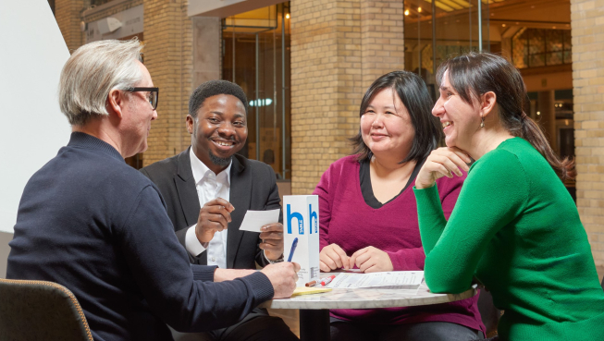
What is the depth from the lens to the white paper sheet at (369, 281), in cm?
207.0
